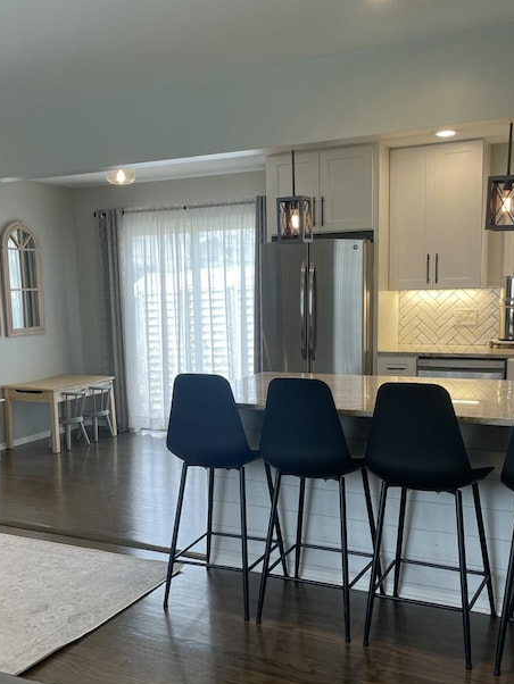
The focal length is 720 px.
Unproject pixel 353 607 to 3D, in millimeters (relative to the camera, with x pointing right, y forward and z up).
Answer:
(453, 3344, -1251)

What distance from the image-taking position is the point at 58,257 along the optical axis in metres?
7.83

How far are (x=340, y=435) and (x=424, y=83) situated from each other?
162 cm

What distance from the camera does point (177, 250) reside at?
743 centimetres

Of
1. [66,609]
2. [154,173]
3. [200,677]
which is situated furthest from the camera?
[154,173]

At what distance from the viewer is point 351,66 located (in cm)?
346

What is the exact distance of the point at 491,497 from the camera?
319 centimetres

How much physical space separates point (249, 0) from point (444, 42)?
0.96 metres

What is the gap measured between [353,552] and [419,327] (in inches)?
124

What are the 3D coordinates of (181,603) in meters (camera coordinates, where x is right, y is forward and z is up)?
(-0.36, 3.41, -1.26)

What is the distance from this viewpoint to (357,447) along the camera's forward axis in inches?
138

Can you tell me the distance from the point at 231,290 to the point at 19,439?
2608 millimetres

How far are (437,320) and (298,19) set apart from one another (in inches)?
139

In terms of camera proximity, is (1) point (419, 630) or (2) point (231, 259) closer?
(1) point (419, 630)

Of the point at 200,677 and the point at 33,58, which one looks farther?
the point at 33,58

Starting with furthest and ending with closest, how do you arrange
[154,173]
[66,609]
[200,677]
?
[154,173] > [66,609] > [200,677]

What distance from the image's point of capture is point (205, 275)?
24.0ft

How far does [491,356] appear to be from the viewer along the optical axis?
5.24 metres

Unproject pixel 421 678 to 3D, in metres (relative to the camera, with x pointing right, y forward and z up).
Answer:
(0.63, 2.71, -1.29)

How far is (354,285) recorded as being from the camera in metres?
5.35

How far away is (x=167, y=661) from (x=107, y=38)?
8.64 feet

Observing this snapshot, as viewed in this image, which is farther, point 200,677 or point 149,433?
point 149,433

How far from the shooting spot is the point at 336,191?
219 inches
